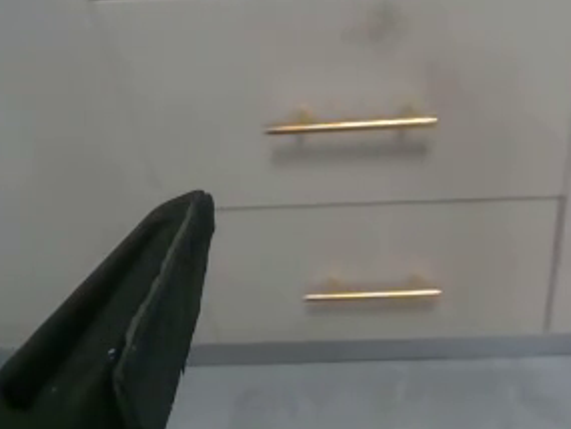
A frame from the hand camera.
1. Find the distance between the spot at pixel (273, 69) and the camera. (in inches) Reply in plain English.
Depth: 23.6 in.
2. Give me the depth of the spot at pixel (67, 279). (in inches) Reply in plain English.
Close to 33.9 in.
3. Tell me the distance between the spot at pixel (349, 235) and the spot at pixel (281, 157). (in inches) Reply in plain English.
It comes to 5.0 in.
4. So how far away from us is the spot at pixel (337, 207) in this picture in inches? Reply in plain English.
27.7 in.
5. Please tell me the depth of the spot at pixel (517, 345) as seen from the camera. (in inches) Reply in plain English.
The spot at pixel (517, 345) sits about 31.7 in away.
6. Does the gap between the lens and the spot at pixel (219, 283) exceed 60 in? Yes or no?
no
